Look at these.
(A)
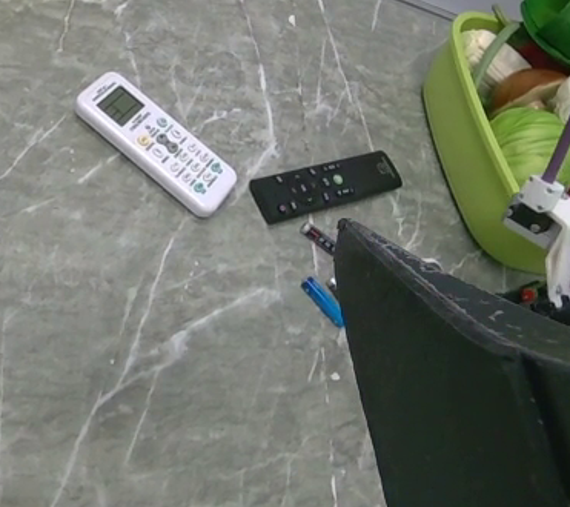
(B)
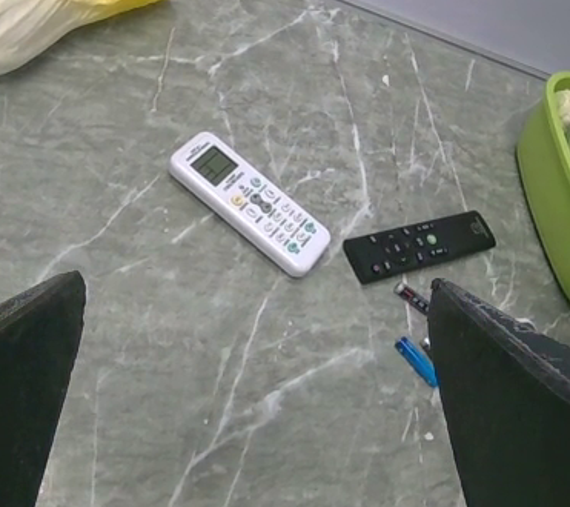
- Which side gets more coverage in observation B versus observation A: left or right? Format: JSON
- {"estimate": "left"}
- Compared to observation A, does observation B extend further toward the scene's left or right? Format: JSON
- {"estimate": "left"}
